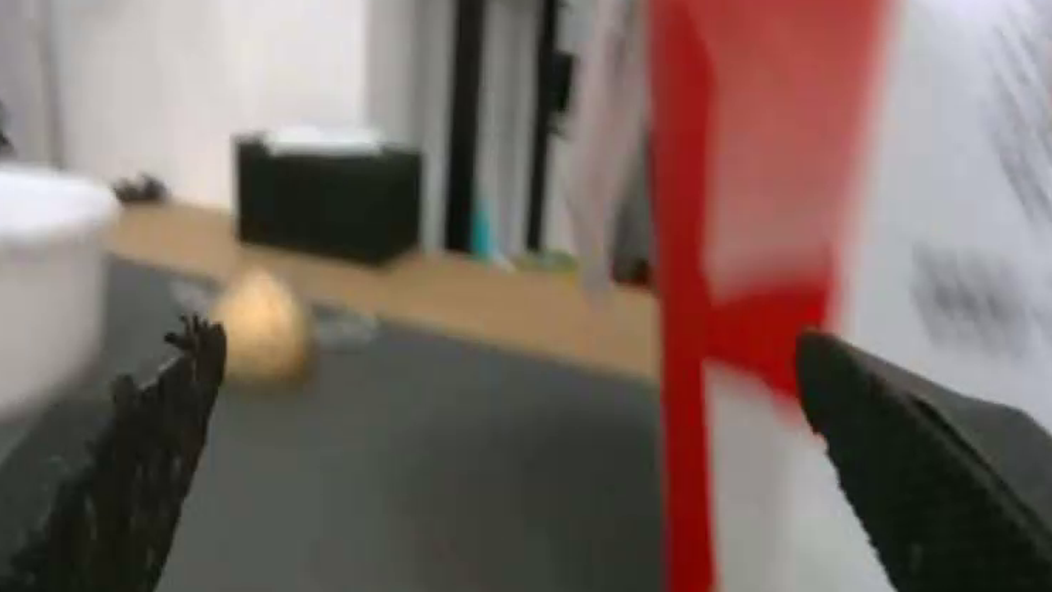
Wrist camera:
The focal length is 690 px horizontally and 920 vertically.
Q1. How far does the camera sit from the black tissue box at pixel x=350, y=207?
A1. 0.794 m.

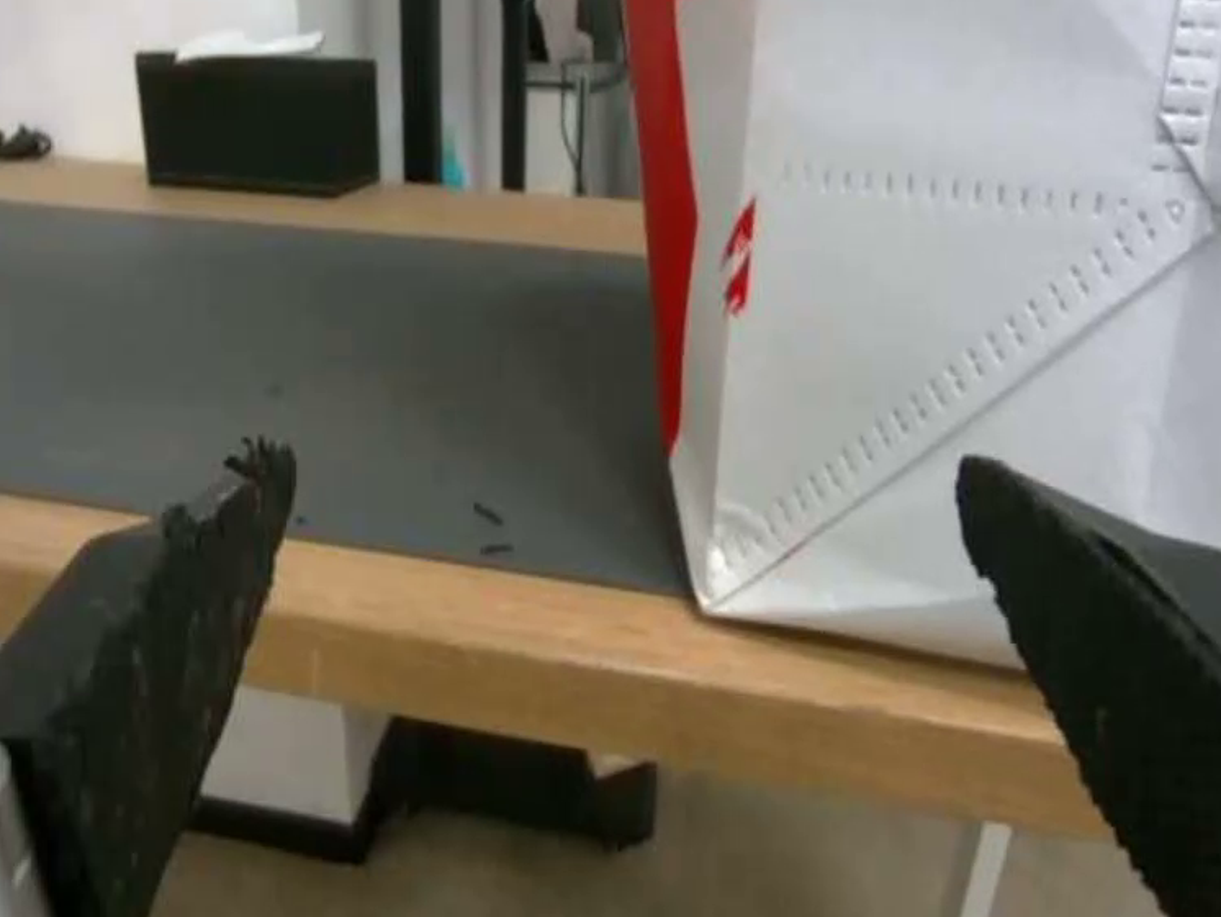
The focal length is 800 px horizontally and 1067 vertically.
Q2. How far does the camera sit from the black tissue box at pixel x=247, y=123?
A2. 0.777 m.

